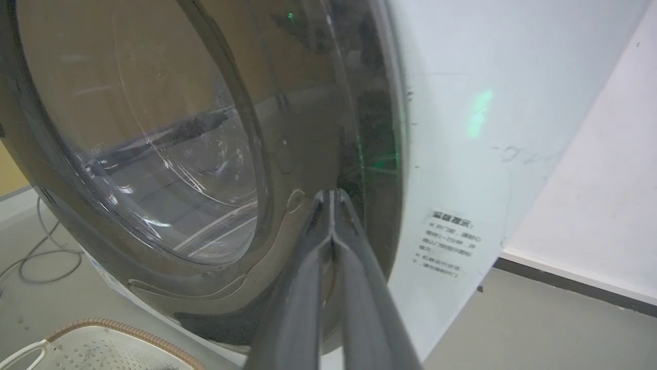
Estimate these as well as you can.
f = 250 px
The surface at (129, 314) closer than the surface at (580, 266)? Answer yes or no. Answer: Yes
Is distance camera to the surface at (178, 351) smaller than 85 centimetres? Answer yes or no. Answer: Yes
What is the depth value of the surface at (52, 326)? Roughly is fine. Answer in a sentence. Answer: The depth of the surface at (52, 326) is 51 centimetres.
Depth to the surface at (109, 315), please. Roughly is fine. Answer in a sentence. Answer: The surface at (109, 315) has a depth from the camera of 54 centimetres.
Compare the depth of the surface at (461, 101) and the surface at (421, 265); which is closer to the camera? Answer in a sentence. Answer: From the camera's viewpoint, the closer of the surface at (461, 101) and the surface at (421, 265) is the surface at (461, 101).
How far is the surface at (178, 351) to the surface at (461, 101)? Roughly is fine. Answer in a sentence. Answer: The distance separating the surface at (178, 351) and the surface at (461, 101) is roughly 48 centimetres.
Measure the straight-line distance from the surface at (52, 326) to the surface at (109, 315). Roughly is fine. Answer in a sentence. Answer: The distance separating the surface at (52, 326) and the surface at (109, 315) is roughly 12 centimetres.
